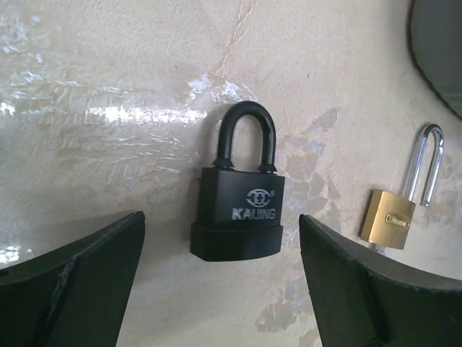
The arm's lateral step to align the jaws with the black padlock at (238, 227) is 1 cm right.
